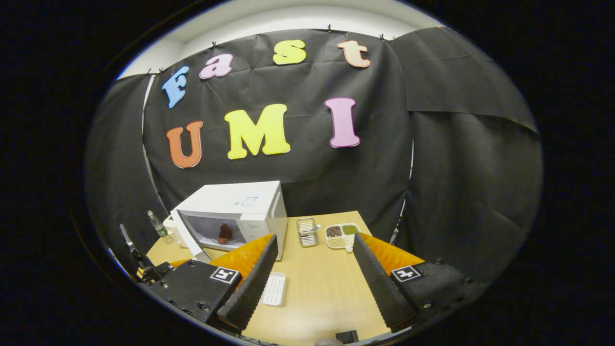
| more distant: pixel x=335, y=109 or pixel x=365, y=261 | pixel x=335, y=109 |
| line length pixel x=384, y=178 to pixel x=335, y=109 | 53 cm |
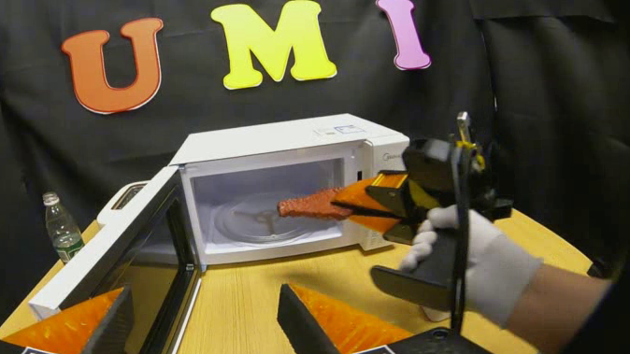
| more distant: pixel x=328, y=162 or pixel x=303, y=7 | pixel x=303, y=7 |
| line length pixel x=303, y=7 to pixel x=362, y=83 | 31 cm |
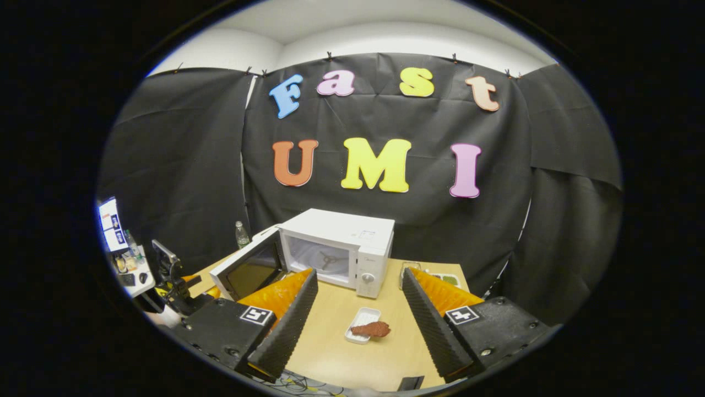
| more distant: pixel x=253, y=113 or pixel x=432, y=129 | pixel x=253, y=113 |
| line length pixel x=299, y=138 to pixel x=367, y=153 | 42 cm |
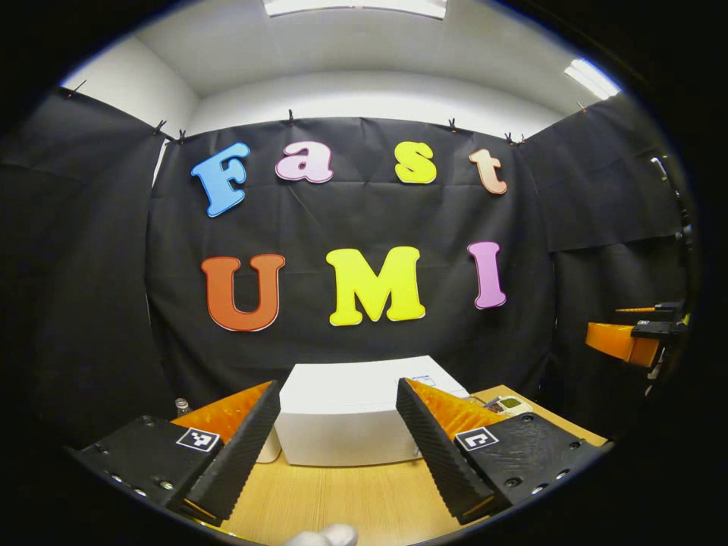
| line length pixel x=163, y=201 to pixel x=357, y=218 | 76 cm |
